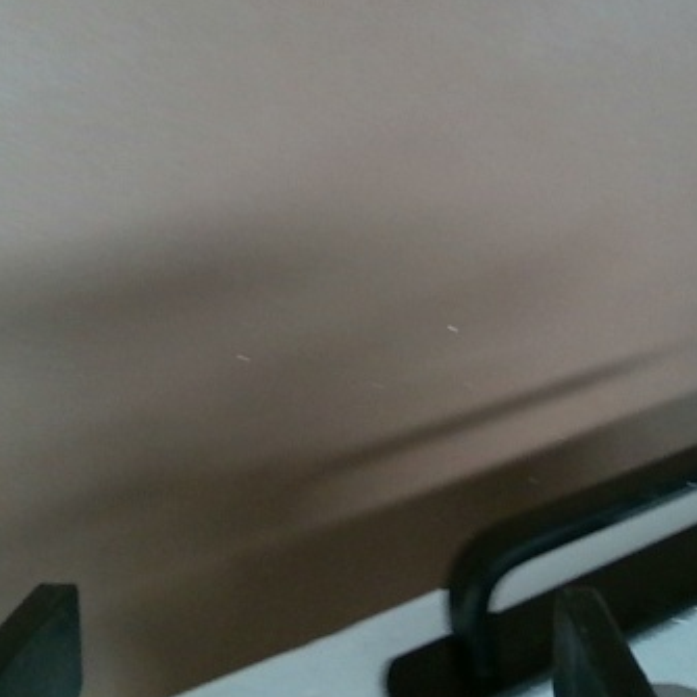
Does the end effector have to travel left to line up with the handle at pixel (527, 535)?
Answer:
nope
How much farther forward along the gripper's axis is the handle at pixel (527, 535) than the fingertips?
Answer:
Only counting the approach direction, the handle at pixel (527, 535) is forward of the fingertip plane by 2.1 in.
